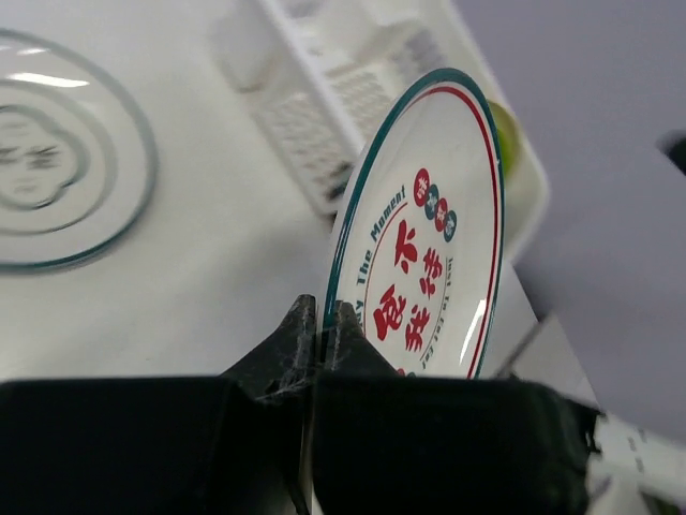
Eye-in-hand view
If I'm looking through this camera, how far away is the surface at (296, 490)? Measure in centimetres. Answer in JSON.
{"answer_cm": 7.8}

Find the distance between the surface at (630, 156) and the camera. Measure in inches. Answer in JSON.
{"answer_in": 24.1}

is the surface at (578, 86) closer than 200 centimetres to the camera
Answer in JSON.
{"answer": true}

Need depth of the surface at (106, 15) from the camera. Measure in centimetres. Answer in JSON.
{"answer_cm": 43.5}

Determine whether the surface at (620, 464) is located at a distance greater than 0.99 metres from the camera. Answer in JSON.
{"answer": false}

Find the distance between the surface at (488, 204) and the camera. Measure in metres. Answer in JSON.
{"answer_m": 0.261}

